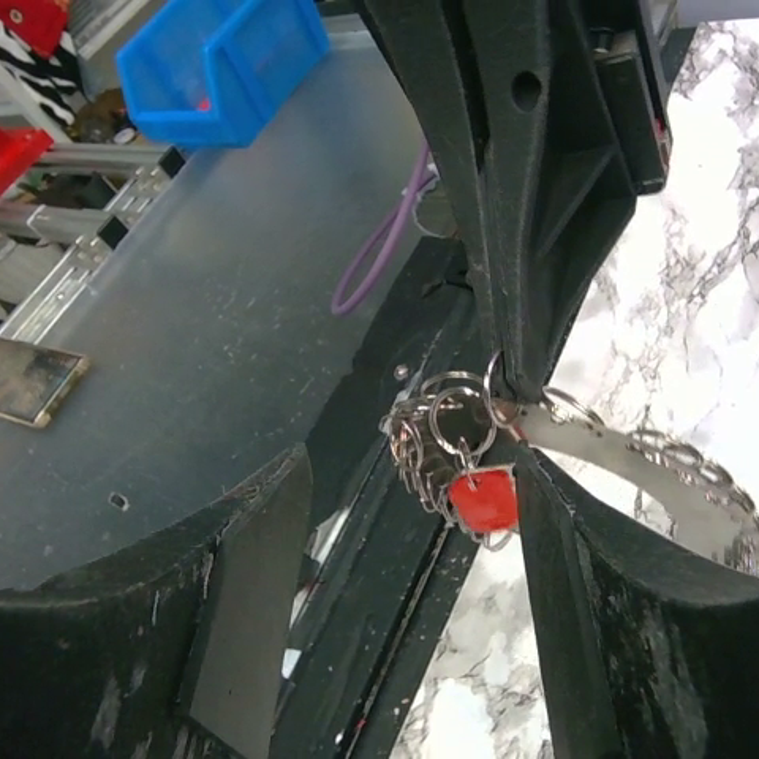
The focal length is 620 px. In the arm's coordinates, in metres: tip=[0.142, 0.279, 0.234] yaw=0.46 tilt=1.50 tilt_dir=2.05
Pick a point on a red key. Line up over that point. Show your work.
Red key: pixel (481, 500)
Where the gripper would land: (551, 658)
Gap right in the picture ≈ 0.004 m
Gap up in the picture ≈ 0.015 m
Picture right, in the arm's axes = (cos(yaw), sin(yaw)) = (cos(0.46), sin(0.46)) = (0.896, 0.444)
Picture up, in the arm's axes = (-sin(yaw), cos(yaw)) = (-0.444, 0.896)
Move = gap right × picture right + gap up × picture up = 0.004 × (0.896, 0.444) + 0.015 × (-0.444, 0.896) = (-0.003, 0.015) m
New position = tip + move = (0.142, 0.279) + (-0.003, 0.015) = (0.139, 0.294) m
Length of the move = √((-0.003)² + 0.015²) = 0.015 m
Already lined up (within 0.02 m)? 0.015 < 0.02, so yes
